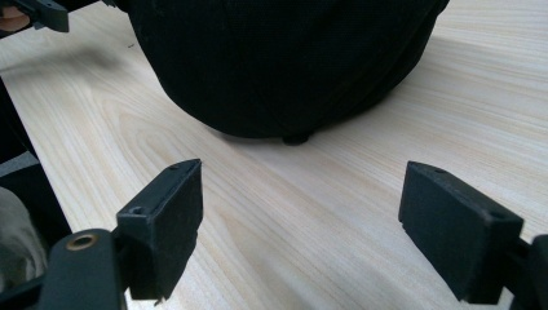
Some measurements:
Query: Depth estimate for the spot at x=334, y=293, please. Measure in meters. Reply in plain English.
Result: The depth of the spot at x=334, y=293 is 0.116 m.
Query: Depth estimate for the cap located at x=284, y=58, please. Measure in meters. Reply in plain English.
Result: The depth of the cap located at x=284, y=58 is 0.122 m.
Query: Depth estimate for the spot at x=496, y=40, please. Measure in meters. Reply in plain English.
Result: The depth of the spot at x=496, y=40 is 0.218 m.
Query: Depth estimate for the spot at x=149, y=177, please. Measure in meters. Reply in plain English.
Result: The depth of the spot at x=149, y=177 is 0.185 m.
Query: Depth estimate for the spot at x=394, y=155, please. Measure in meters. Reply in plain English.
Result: The depth of the spot at x=394, y=155 is 0.160 m.
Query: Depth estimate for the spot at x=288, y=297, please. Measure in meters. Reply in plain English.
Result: The depth of the spot at x=288, y=297 is 0.119 m.
